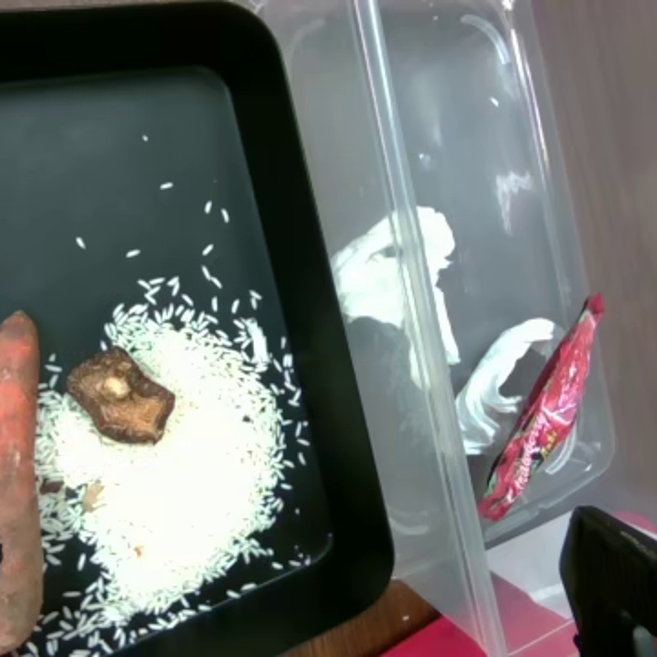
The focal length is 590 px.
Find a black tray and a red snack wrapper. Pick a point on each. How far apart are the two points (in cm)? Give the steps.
Black tray: at (26, 117), depth ~ 24.5 cm
Red snack wrapper: at (548, 417), depth ~ 30.8 cm
Difference in the image plane ~ 28.0 cm
Depth difference = 30.8 - 24.5 = 6.3 cm
Total distance = sqrt(difference in the image plane**2 + depth difference**2) = sqrt(28.0**2 + 6.3**2) = 28.7 cm
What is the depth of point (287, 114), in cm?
25.1
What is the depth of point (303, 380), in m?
0.291
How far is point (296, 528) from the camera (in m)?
0.291
